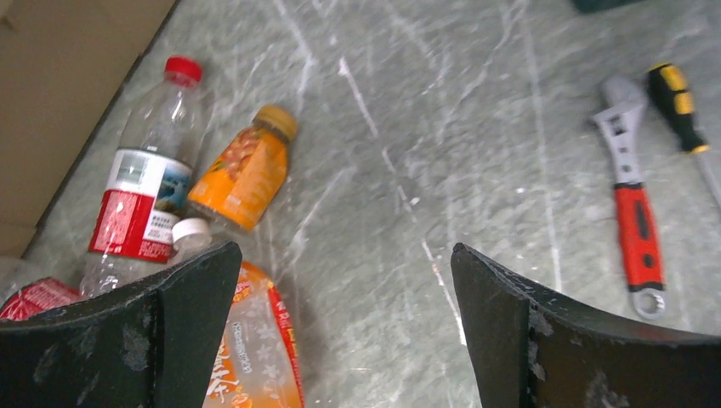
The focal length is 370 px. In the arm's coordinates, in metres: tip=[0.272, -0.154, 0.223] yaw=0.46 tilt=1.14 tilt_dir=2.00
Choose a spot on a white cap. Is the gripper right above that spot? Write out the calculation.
White cap: pixel (194, 225)
Where the gripper would land: (338, 279)
Error right in the image ≈ -0.126 m
Error up in the image ≈ 0.041 m
Image right, in the arm's axes = (cos(yaw), sin(yaw)) = (cos(0.46), sin(0.46)) = (0.896, 0.444)
Image up, in the arm's axes = (-sin(yaw), cos(yaw)) = (-0.444, 0.896)
Move = error right · image right + error up · image up = -0.126 · (0.896, 0.444) + 0.041 · (-0.444, 0.896) = (-0.131, -0.019) m
New position = tip + move = (0.272, -0.154) + (-0.131, -0.019) = (0.141, -0.173) m
Distance to move = √((-0.131)² + (-0.019)²) = 0.132 m
Lined up (within 0.02 m)? 0.132 ≥ 0.02, so no
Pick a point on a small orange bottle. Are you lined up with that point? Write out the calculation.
Small orange bottle: pixel (231, 195)
Where the gripper would land: (338, 279)
Error right in the image ≈ -0.090 m
Error up in the image ≈ 0.064 m
Image right, in the arm's axes = (cos(yaw), sin(yaw)) = (cos(0.46), sin(0.46)) = (0.896, 0.444)
Image up, in the arm's axes = (-sin(yaw), cos(yaw)) = (-0.444, 0.896)
Move = error right · image right + error up · image up = -0.090 · (0.896, 0.444) + 0.064 · (-0.444, 0.896) = (-0.109, 0.017) m
New position = tip + move = (0.272, -0.154) + (-0.109, 0.017) = (0.163, -0.137) m
Distance to move = √((-0.109)² + 0.017²) = 0.110 m
Lined up (within 0.02 m)? 0.110 ≥ 0.02, so no
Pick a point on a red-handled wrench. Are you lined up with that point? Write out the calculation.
Red-handled wrench: pixel (619, 119)
Where the gripper would land: (338, 279)
Error right in the image ≈ 0.294 m
Error up in the image ≈ 0.170 m
Image right, in the arm's axes = (cos(yaw), sin(yaw)) = (cos(0.46), sin(0.46)) = (0.896, 0.444)
Image up, in the arm's axes = (-sin(yaw), cos(yaw)) = (-0.444, 0.896)
Move = error right · image right + error up · image up = 0.294 · (0.896, 0.444) + 0.170 · (-0.444, 0.896) = (0.188, 0.283) m
New position = tip + move = (0.272, -0.154) + (0.188, 0.283) = (0.460, 0.129) m
Distance to move = √(0.188² + 0.283²) = 0.340 m
Lined up (within 0.02 m)? 0.340 ≥ 0.02, so no
